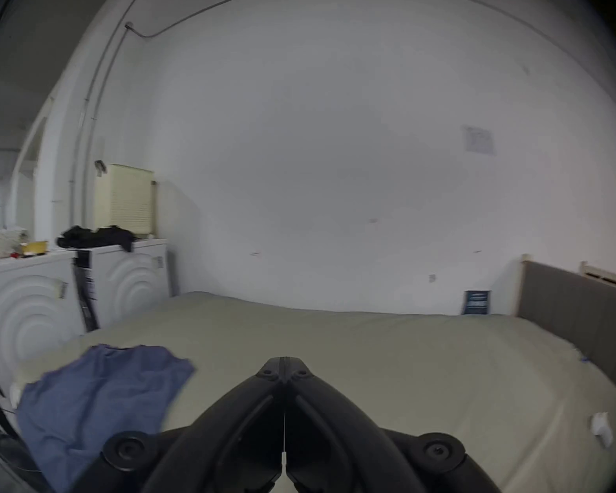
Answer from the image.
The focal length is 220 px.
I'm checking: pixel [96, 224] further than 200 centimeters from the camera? no
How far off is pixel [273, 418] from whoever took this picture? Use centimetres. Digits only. 7.1
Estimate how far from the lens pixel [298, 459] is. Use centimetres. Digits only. 6.9
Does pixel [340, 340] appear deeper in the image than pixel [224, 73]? no
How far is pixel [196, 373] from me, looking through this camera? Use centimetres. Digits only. 50.1
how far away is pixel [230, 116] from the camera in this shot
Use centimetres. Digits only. 122.1
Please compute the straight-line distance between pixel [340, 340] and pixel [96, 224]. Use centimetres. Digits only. 155.4
